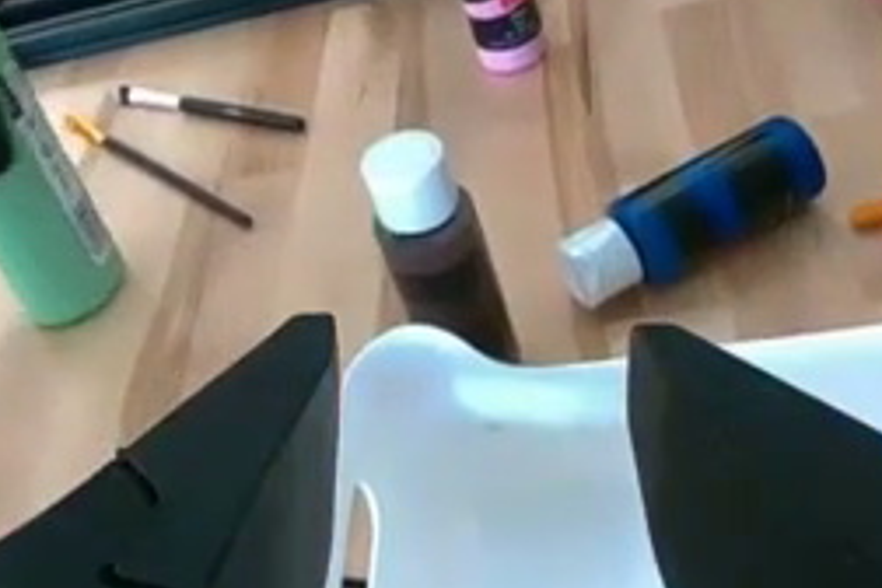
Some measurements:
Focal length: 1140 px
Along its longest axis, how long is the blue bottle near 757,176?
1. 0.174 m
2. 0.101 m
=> 2
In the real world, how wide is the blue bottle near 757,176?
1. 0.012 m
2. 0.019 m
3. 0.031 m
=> 3
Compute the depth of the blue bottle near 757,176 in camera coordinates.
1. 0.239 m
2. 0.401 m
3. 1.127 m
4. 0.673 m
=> 2
